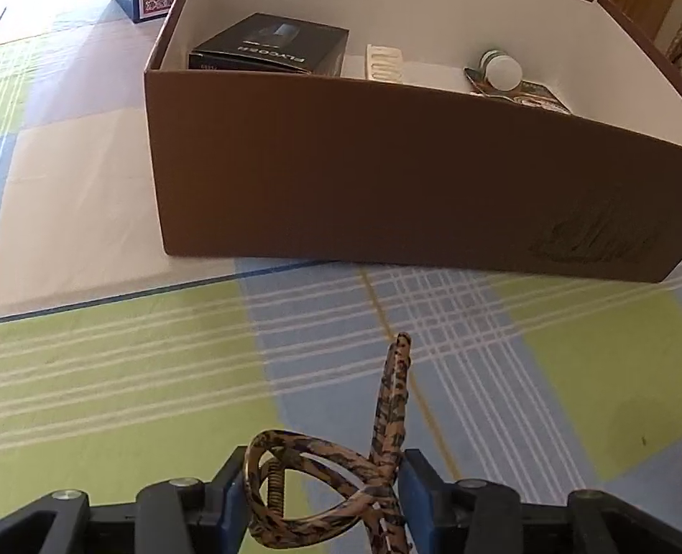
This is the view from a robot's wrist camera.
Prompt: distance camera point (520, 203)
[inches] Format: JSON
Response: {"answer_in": 10.4}

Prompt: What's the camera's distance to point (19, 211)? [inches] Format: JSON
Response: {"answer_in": 12.1}

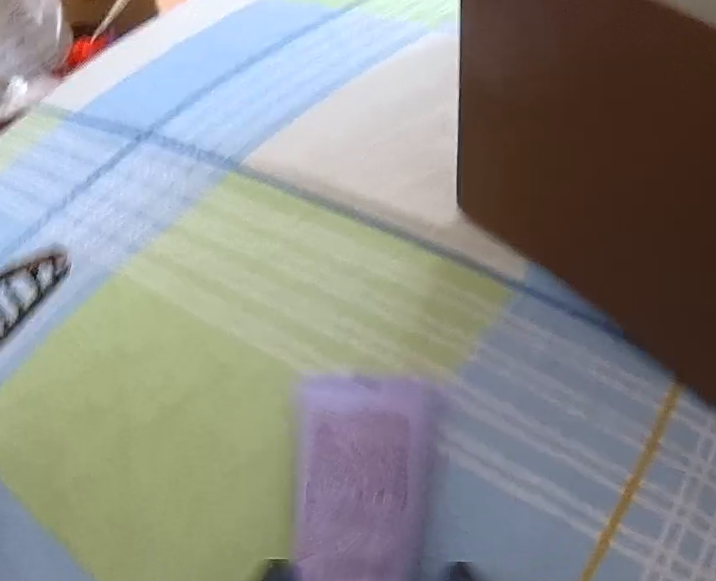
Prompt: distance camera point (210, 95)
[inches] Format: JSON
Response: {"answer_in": 13.8}

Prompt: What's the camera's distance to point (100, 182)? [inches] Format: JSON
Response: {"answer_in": 12.1}

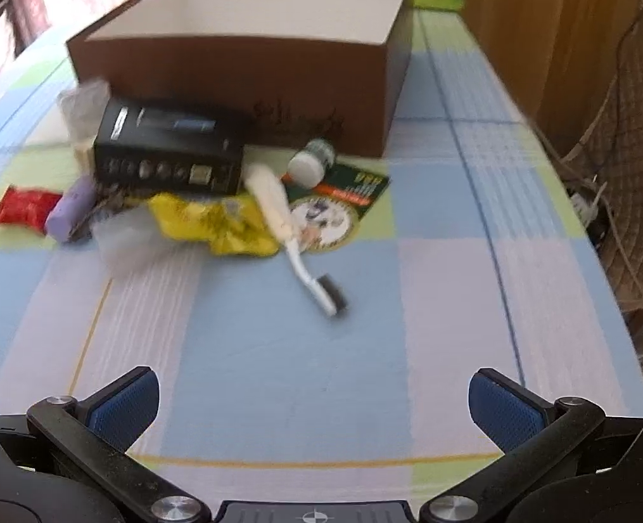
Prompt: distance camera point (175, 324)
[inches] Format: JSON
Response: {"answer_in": 12.8}

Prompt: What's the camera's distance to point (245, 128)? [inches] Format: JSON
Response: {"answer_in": 17.9}

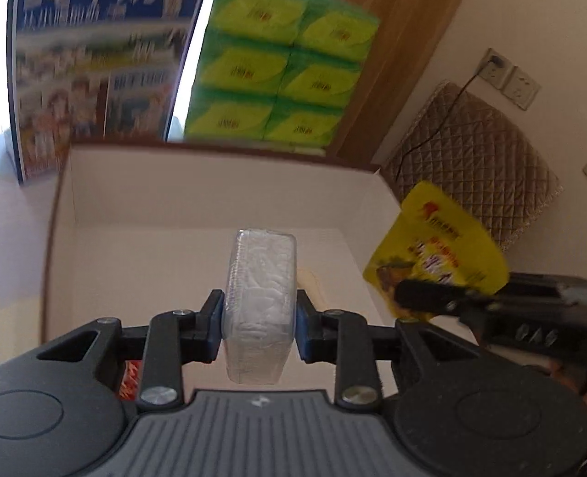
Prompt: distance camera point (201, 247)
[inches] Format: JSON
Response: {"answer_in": 14.6}

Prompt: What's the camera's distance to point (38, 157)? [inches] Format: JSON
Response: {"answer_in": 12.0}

